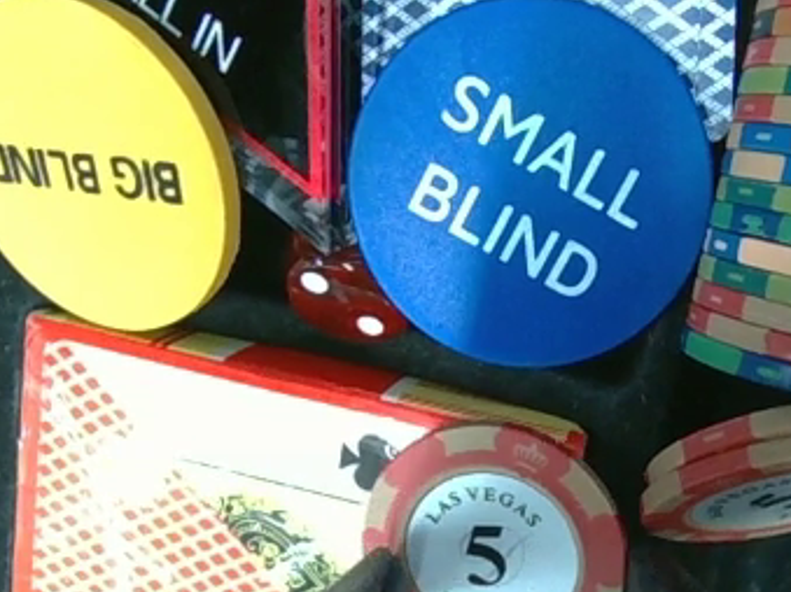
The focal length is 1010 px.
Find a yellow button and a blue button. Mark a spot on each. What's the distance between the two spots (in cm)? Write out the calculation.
Yellow button: at (89, 148), depth ≈ 13.7 cm
Blue button: at (528, 166), depth ≈ 13.2 cm
Offset across the image ≈ 6.0 cm
Depth offset = 13.7 - 13.2 = 0.5 cm
Distance = √(offset across the image² + depth offset²) = √(6.0² + 0.5²) = 6.0 cm
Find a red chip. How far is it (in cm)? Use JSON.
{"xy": [493, 516], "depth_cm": 13.6}
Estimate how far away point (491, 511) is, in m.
0.136
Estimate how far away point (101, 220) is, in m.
0.143
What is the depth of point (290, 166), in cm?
13.6
